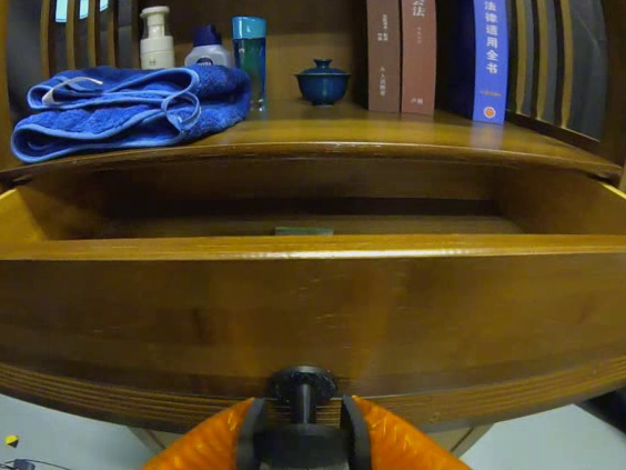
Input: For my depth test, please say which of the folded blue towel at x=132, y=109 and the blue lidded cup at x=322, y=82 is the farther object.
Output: The blue lidded cup
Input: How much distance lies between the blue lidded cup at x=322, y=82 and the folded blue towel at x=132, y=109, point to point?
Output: 26.1 centimetres
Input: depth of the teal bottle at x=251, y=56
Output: 37.7 centimetres
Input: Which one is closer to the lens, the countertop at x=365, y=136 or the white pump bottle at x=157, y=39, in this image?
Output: The countertop
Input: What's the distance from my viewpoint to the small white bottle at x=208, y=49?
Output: 39.1 centimetres
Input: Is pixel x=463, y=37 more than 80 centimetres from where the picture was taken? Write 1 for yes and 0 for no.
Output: 0
